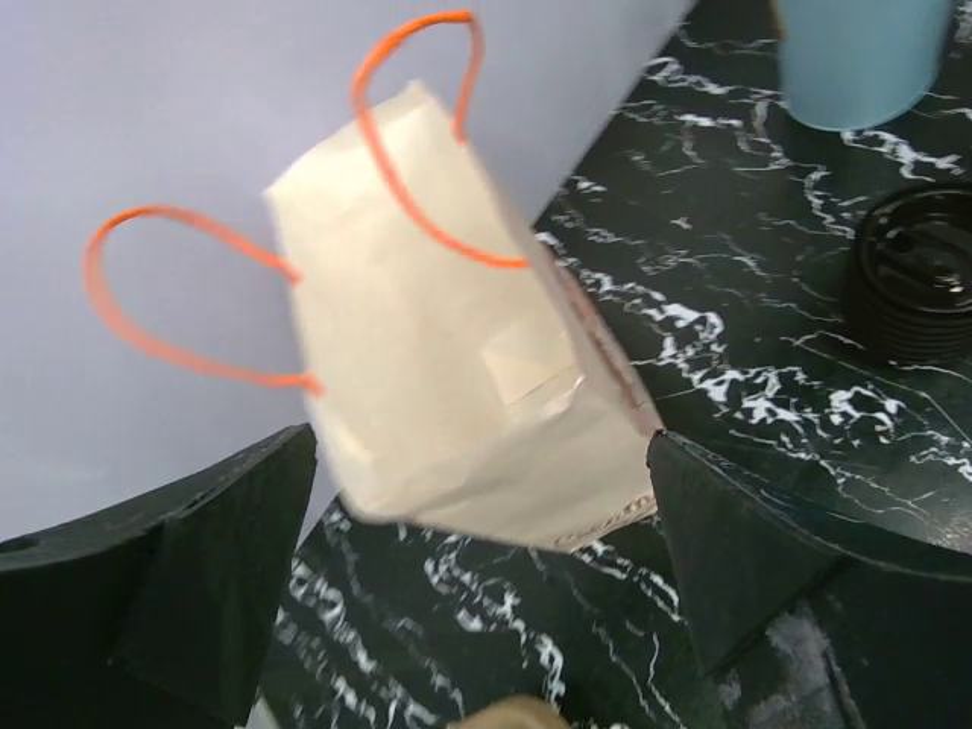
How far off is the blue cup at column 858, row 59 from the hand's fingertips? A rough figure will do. Looks like 43 cm.
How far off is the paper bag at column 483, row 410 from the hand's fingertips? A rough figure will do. Looks like 8 cm.
